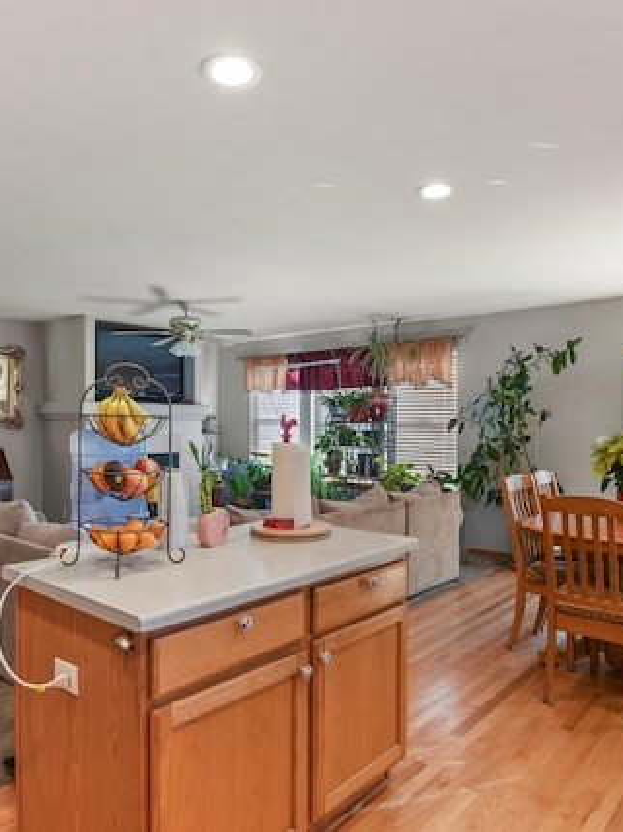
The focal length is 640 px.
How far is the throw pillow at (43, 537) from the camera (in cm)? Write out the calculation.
Edge pixels: (17, 533), (75, 538)
Real size ≈ 27.5 cm
Apparent size = sqrt((75 - 17)^2 + (538 - 533)^2) = 58 px
Distance = focal length * real size / apparent size = 640 * 27.5 / 58 = 303.4 cm
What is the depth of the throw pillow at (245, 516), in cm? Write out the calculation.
Edge pixels: (228, 514), (266, 512)
Real size ≈ 20.3 cm
Apparent size = sqrt((266 - 228)^2 + (514 - 512)^2) = 38 px
Distance = focal length * real size / apparent size = 640 * 20.3 / 38 = 341.9 cm
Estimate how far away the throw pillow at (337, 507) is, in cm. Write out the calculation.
Edge pixels: (318, 507), (356, 504)
Real size ≈ 24.4 cm
Apparent size = sqrt((356 - 318)^2 + (507 - 504)^2) = 38 px
Distance = focal length * real size / apparent size = 640 * 24.4 / 38 = 410.9 cm
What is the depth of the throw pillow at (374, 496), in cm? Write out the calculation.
Edge pixels: (356, 503), (382, 486)
Real size ≈ 21.1 cm
Apparent size = sqrt((382 - 356)^2 + (503 - 486)^2) = 31 px
Distance = focal length * real size / apparent size = 640 * 21.1 / 31 = 435.6 cm
